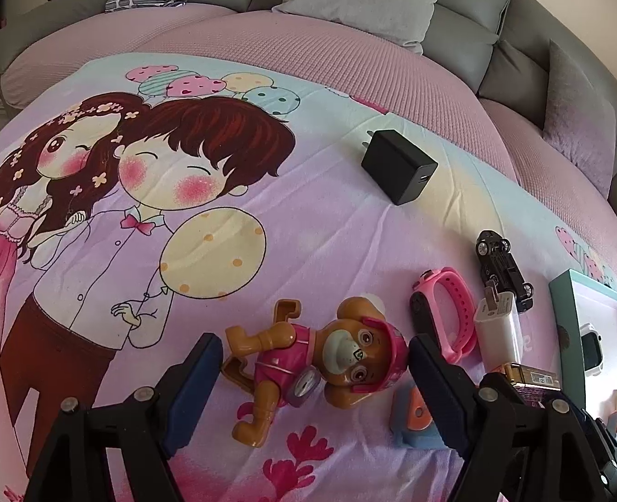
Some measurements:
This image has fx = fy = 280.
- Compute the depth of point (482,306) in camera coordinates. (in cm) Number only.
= 16
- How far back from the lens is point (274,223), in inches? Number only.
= 7
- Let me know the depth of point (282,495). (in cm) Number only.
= 10
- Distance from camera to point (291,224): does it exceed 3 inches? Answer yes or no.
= yes
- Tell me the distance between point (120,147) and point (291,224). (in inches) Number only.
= 6
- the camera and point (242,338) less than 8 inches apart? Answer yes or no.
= yes
